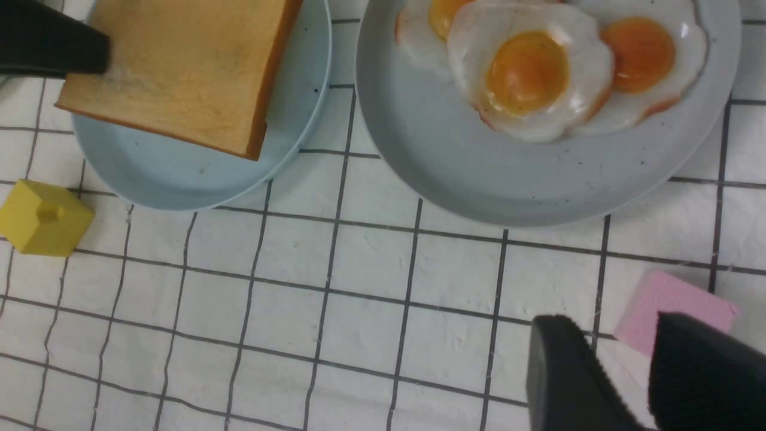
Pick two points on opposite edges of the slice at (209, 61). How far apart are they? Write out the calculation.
Actual size ≈ 10.2 cm
Edges: (107, 35), (275, 79)
Size in pixels = √((275 - 107)² + (79 - 35)²) = 174 px
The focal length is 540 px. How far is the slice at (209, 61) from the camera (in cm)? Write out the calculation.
Distance = focal length × actual size / size in pixels = 540 × 10.2 / 174 = 31.7 cm
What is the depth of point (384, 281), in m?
0.301
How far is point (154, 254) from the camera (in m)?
0.347
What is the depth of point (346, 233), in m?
0.311
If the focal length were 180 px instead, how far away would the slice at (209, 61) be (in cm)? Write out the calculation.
Distance = focal length × actual size / size in pixels = 180 × 10.2 / 174 = 10.6 cm
